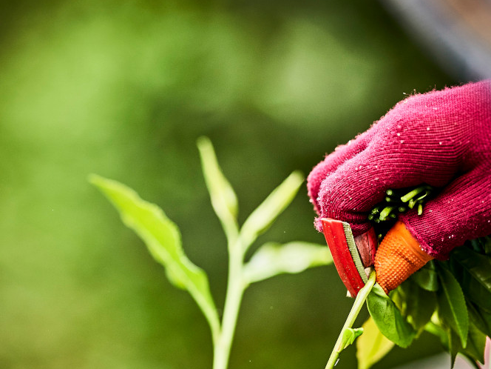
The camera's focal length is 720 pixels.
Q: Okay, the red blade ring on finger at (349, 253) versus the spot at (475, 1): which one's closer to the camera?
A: The spot at (475, 1)
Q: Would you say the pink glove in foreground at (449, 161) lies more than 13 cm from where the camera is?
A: Yes
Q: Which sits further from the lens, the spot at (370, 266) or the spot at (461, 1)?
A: The spot at (370, 266)
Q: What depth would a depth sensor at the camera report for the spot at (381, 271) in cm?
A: 31.4 cm
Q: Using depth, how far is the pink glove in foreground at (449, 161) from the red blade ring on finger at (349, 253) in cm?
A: 5.8 cm
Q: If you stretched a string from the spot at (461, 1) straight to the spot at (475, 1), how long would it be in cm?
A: 0.4 cm
